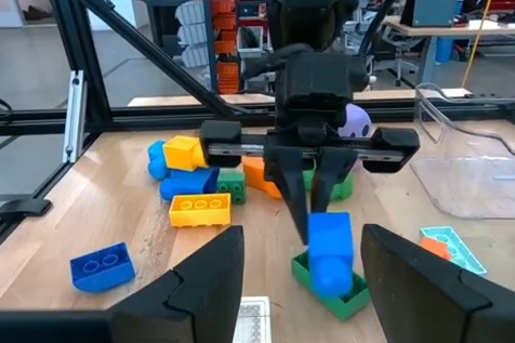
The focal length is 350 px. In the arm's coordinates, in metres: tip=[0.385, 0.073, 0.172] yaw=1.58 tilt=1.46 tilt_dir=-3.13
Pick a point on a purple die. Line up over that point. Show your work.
Purple die: pixel (355, 119)
Going straight down, the gripper lands: below the picture
Error right in the picture ≈ 0.095 m
Error up in the picture ≈ 0.337 m
Picture right, in the arm's axes = (cos(yaw), sin(yaw)) = (cos(1.58), sin(1.58)) = (-0.009, 1.000)
Picture up, in the arm's axes = (-sin(yaw), cos(yaw)) = (-1.000, -0.009)
Move = error right × picture right + error up × picture up = 0.095 × (-0.009, 1.000) + 0.337 × (-1.000, -0.009) = (-0.338, 0.092) m
Goal = tip + move = (0.385, 0.073) + (-0.338, 0.092) = (0.047, 0.165) m
Length of the move = √((-0.338)² + 0.092²) = 0.350 m
Lined up already (within 0.02 m)? 0.350 ≥ 0.02, so no
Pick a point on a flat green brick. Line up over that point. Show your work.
Flat green brick: pixel (344, 309)
Going straight down, the gripper lands: below the picture
Error right in the picture ≈ 0.040 m
Error up in the picture ≈ 0.104 m
Picture right, in the arm's axes = (cos(yaw), sin(yaw)) = (cos(1.58), sin(1.58)) = (-0.009, 1.000)
Picture up, in the arm's axes = (-sin(yaw), cos(yaw)) = (-1.000, -0.009)
Move = error right × picture right + error up × picture up = 0.040 × (-0.009, 1.000) + 0.104 × (-1.000, -0.009) = (-0.104, 0.039) m
Goal = tip + move = (0.385, 0.073) + (-0.104, 0.039) = (0.281, 0.112) m
Length of the move = √((-0.104)² + 0.039²) = 0.111 m
Lined up already (within 0.02 m)? 0.111 ≥ 0.02, so no
